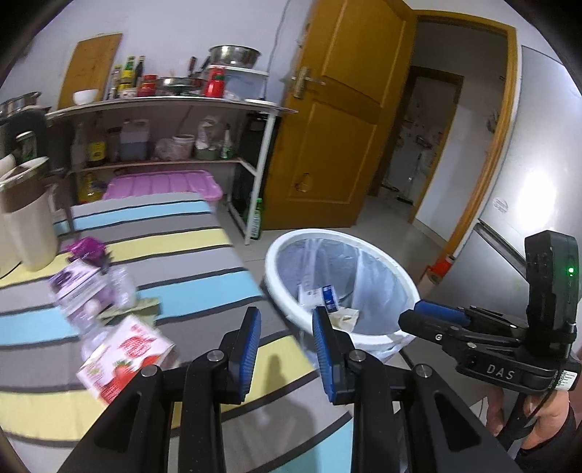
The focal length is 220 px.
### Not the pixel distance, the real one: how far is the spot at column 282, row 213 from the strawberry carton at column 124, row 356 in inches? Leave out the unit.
49.9

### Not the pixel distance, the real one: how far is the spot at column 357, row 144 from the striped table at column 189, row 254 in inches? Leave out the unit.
52.9

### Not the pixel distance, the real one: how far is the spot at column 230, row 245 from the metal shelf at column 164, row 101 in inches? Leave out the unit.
30.2

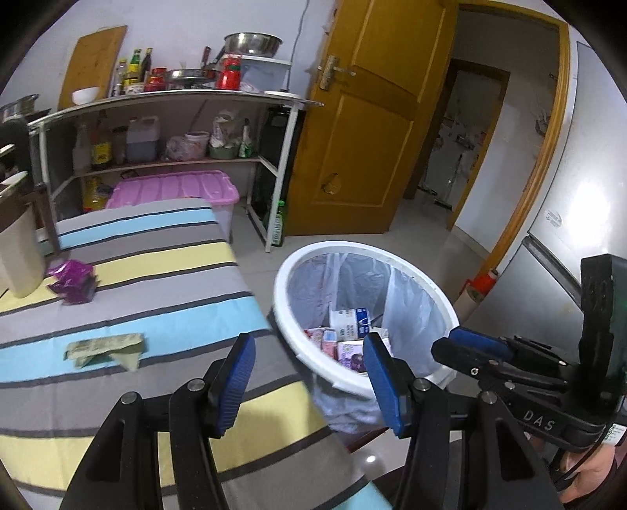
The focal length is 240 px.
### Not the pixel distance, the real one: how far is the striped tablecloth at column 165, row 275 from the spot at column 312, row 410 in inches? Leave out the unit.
8.0

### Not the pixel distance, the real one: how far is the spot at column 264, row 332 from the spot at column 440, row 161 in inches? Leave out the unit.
135.2

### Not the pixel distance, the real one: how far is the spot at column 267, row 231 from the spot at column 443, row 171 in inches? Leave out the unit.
115.7

